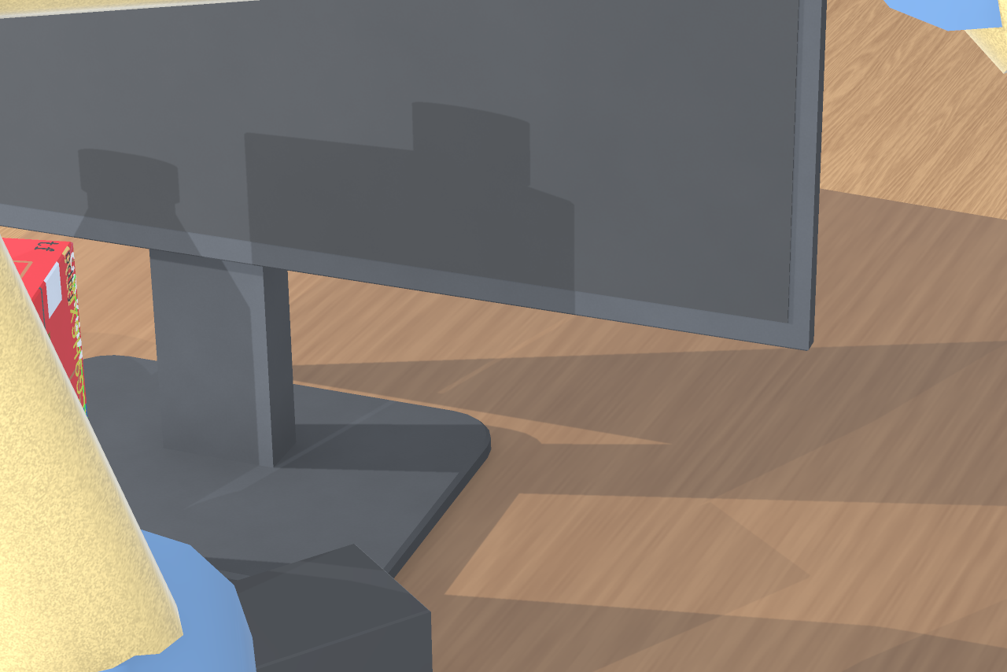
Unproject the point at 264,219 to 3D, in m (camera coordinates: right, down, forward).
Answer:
(-0.102, -0.050, 1.288)

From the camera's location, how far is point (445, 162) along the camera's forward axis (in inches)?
48.96

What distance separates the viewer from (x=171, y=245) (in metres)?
1.31

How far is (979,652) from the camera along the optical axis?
4.039ft

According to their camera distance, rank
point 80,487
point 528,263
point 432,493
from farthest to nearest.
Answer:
point 432,493, point 528,263, point 80,487

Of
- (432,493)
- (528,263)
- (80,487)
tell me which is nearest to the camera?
(80,487)

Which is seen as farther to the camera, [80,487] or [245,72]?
[245,72]

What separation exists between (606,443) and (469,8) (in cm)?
26.6

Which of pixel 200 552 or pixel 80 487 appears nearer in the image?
pixel 80 487

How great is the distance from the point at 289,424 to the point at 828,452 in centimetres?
24.8

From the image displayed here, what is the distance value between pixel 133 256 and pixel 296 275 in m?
0.09

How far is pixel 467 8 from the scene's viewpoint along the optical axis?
1.21 meters

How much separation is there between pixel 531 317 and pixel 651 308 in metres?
0.28

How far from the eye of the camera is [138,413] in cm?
140.4

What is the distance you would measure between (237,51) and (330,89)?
4.3 cm

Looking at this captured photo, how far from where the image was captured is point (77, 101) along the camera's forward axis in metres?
1.30

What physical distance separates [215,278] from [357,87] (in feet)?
0.42

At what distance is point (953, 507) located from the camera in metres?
1.34

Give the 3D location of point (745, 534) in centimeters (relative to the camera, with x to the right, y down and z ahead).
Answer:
(10.6, 8.7, 131.8)

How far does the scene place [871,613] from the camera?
4.131 feet

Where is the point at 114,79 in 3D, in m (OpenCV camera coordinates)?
(-0.166, -0.109, 1.284)

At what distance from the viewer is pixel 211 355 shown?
1.34 m

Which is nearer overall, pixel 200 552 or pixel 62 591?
pixel 62 591
